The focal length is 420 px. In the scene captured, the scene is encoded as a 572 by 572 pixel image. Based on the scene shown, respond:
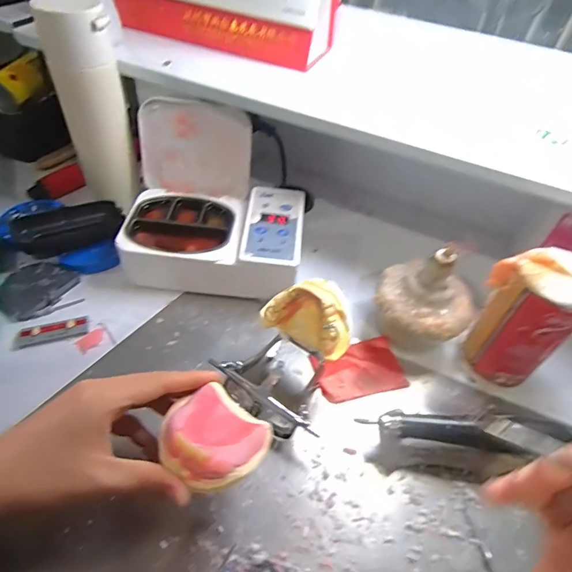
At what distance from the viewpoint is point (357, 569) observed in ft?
0.97

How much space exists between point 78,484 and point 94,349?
0.17 m

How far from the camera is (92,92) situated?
1.450ft

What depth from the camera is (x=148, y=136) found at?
477 mm

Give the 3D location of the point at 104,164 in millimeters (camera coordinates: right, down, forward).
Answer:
(-220, -147, 509)

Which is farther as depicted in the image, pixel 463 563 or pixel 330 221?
pixel 330 221

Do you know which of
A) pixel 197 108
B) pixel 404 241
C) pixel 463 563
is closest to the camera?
pixel 463 563

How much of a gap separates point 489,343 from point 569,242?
18.8cm

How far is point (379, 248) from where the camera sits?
0.54 meters

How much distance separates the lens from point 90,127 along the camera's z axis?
471 mm

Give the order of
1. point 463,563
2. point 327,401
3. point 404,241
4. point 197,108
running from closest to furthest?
1. point 463,563
2. point 327,401
3. point 197,108
4. point 404,241

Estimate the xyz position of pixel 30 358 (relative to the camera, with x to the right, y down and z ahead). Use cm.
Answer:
(-23.0, 6.6, 37.9)

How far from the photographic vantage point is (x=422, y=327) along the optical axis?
379 millimetres

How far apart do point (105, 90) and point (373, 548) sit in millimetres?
496

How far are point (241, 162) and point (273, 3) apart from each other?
0.542 feet

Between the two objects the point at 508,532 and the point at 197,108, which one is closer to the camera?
the point at 508,532

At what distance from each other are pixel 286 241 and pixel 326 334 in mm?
138

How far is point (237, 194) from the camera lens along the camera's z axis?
1.682ft

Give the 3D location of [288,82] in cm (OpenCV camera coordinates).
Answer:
(0.3, -25.0, 51.6)

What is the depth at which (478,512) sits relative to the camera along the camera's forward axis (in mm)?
326

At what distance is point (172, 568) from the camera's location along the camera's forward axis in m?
0.29

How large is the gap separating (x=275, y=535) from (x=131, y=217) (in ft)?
1.11

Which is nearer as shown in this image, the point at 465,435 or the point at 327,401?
the point at 465,435
